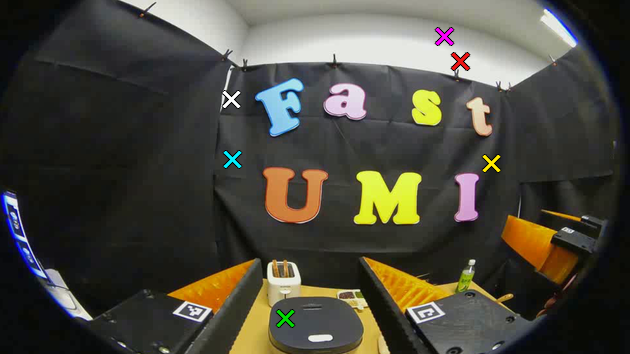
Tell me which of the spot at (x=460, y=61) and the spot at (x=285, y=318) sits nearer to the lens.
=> spot at (x=285, y=318)
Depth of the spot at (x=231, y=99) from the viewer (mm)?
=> 1012
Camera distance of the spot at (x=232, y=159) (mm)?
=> 983
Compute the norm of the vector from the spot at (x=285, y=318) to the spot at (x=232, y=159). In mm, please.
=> 845
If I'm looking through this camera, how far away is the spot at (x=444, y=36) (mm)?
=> 1242
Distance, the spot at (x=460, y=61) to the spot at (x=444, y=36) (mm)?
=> 437
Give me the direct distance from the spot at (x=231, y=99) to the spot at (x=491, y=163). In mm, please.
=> 1489
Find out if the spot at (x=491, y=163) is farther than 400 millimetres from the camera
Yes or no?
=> yes
